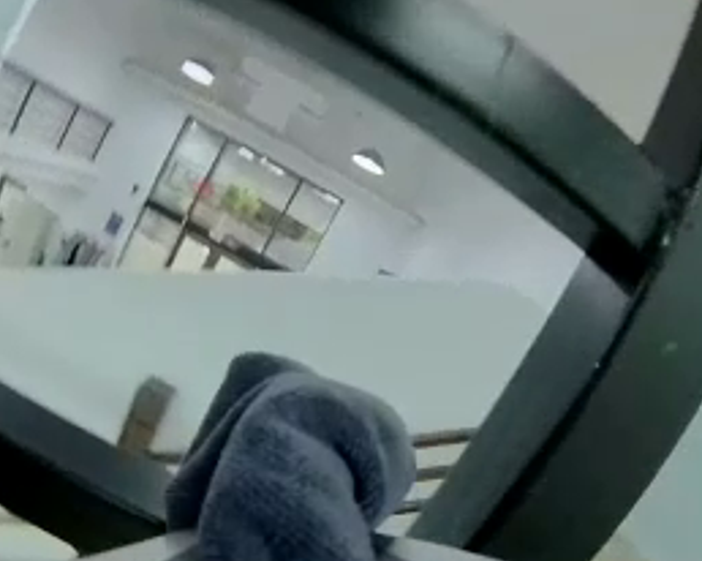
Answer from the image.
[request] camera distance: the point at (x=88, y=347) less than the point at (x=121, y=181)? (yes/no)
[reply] yes
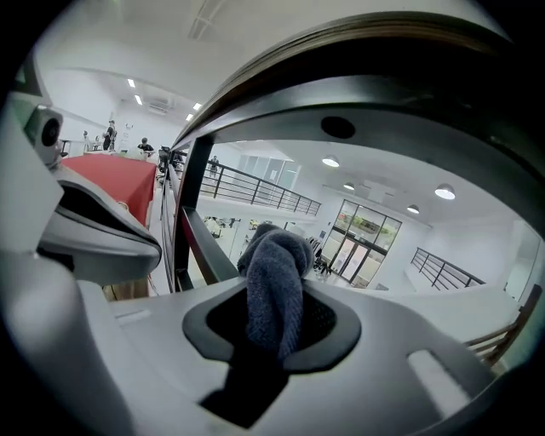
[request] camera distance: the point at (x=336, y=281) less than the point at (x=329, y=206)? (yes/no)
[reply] yes
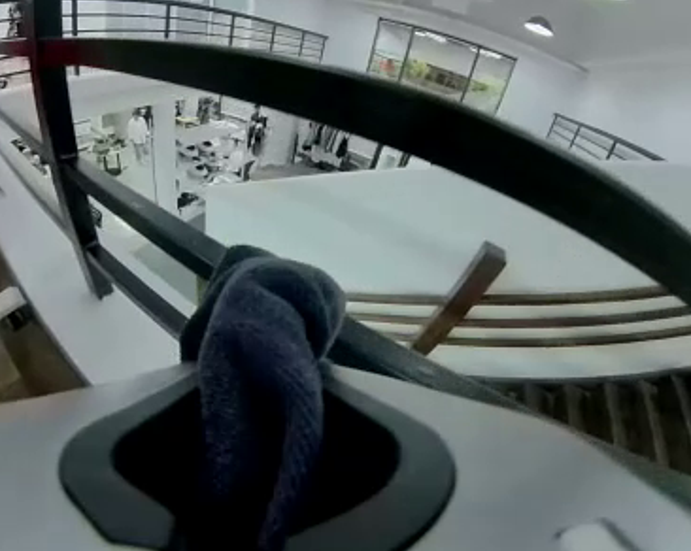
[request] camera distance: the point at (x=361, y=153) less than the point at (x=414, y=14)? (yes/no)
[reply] no
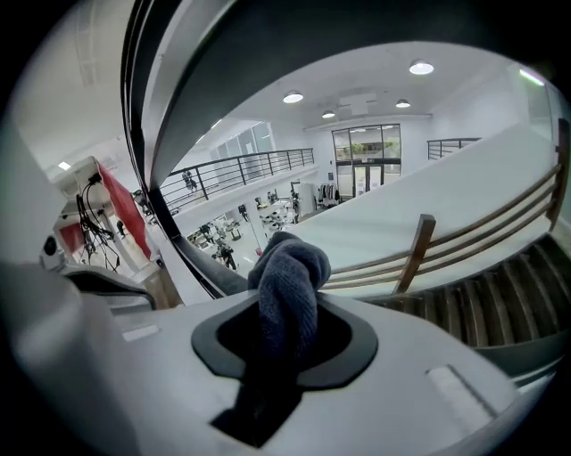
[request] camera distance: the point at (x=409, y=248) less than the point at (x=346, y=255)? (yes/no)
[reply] yes
